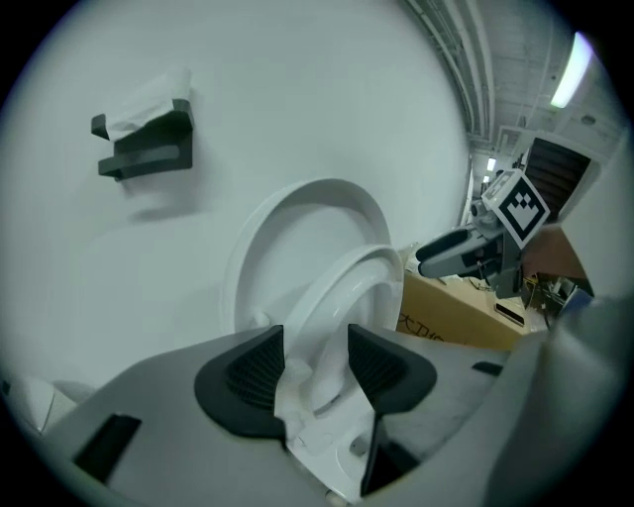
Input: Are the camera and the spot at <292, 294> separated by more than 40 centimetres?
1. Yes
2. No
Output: 2
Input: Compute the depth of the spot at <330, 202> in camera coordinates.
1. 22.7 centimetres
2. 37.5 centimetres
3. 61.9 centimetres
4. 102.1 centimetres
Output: 1
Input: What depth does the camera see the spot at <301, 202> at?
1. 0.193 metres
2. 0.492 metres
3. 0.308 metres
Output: 1
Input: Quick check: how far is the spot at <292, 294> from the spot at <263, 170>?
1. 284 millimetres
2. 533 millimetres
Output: 1
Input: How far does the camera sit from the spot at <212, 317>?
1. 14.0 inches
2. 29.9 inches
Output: 1
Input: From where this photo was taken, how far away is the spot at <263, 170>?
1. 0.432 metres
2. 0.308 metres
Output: 2
